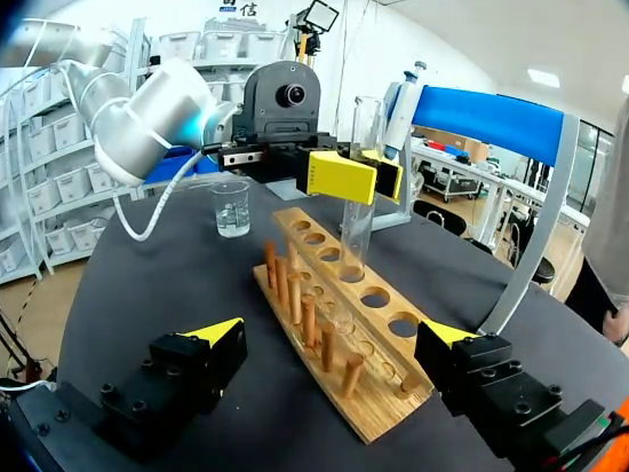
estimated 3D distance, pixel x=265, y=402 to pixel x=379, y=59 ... 3255 millimeters
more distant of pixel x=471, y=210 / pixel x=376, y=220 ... Pixel x=471, y=210
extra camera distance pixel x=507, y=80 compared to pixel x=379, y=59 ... 784 millimeters
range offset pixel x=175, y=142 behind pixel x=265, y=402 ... 86 millimeters
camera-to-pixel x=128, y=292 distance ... 256 millimeters
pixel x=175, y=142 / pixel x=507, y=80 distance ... 6051 millimeters
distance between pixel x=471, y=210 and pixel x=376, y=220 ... 3138 millimeters
